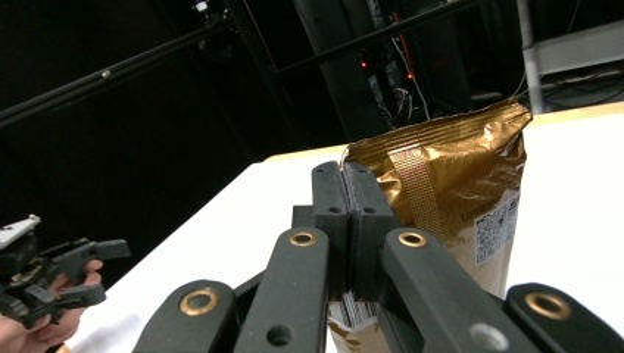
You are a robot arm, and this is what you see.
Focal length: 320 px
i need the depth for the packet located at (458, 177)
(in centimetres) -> 11.9 cm
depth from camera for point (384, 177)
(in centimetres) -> 12.2 cm
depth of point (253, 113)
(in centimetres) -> 166.7 cm
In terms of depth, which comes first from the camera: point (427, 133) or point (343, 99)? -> point (427, 133)
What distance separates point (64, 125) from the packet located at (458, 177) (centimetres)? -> 135.0 cm
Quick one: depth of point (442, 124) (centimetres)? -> 13.1 cm
